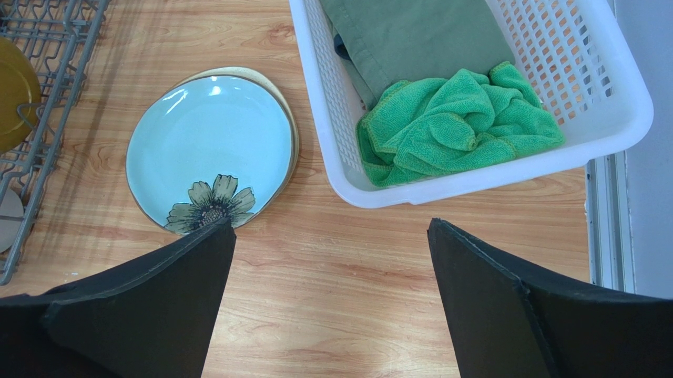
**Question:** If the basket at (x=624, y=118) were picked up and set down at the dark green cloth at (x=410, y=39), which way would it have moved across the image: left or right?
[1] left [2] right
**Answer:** [1] left

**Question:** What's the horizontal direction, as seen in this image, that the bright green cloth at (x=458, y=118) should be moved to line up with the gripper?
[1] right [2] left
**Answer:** [2] left

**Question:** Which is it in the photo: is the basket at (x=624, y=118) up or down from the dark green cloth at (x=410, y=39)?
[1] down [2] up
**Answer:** [1] down

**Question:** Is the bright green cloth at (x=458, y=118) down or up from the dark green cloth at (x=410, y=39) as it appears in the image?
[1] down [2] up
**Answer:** [1] down

